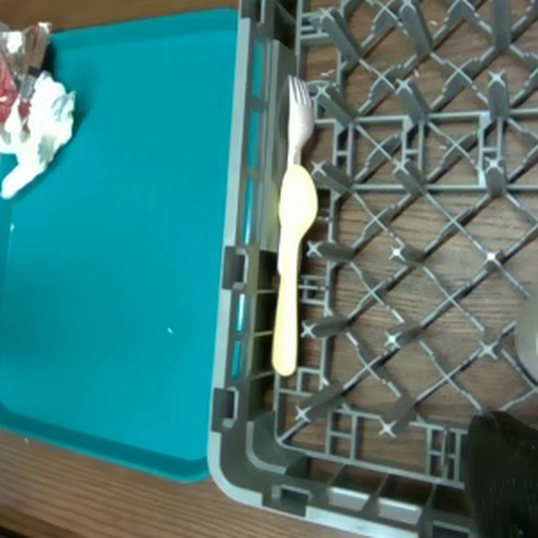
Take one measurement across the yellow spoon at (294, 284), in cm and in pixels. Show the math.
Real size ≈ 15.4 cm
Edges: (290, 374), (300, 167)
Size in the image = √((300 − 290)² + (374 − 167)²) = 207 px
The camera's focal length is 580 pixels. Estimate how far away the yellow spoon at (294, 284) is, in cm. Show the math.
Depth = focal length × real size / size in the image = 580 × 15.4 / 207 = 43.1 cm
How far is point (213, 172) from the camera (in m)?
0.517
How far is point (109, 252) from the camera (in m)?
0.561
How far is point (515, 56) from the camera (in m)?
0.402
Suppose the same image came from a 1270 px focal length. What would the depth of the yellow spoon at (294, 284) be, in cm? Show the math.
Depth = focal length × real size / size in the image = 1270 × 15.4 / 207 = 94.5 cm
